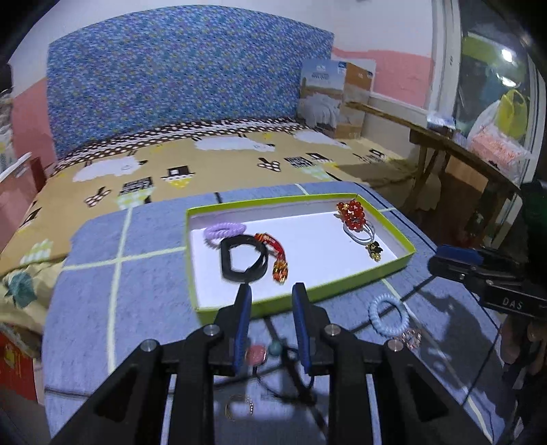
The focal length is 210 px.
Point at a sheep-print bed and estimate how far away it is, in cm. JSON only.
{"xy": [222, 161], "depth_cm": 67.1}
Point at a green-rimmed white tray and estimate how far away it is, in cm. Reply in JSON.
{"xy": [392, 268], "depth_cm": 22.9}
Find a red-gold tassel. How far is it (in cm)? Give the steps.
Pixel: (280, 255)
Endpoints: (264, 232), (285, 280)
Apparent size = √((285 - 264)² + (280 - 232)²) = 52 px
Real size ≈ 6.1 cm
Distance from the camera = focal length · real size / apparent size = 210 · 6.1 / 52 = 24.6 cm
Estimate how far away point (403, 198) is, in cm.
72.1
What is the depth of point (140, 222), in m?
0.274
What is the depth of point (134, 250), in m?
0.230
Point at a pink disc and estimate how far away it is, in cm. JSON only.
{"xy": [256, 353], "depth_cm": 15.2}
